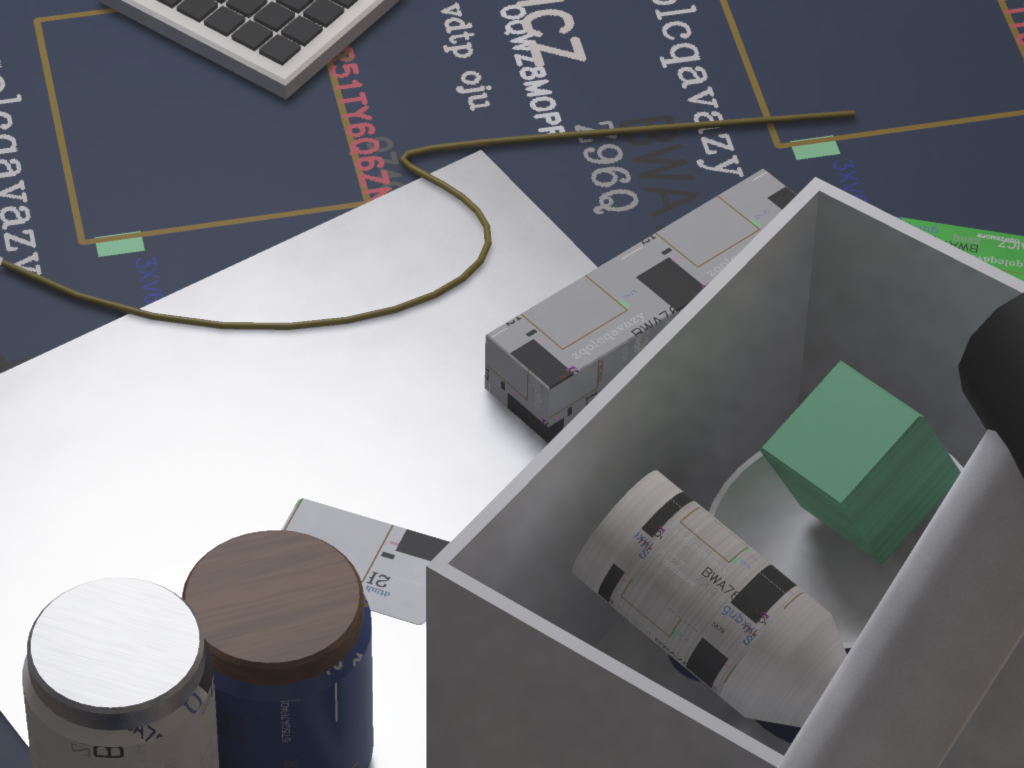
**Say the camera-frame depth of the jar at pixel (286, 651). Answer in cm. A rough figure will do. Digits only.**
179

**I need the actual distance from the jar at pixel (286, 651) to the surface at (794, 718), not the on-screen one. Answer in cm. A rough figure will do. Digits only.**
22

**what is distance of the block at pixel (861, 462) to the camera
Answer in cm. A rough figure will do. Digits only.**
180

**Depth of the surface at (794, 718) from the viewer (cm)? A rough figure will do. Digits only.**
176

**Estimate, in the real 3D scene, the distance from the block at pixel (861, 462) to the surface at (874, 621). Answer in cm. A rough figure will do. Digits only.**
39

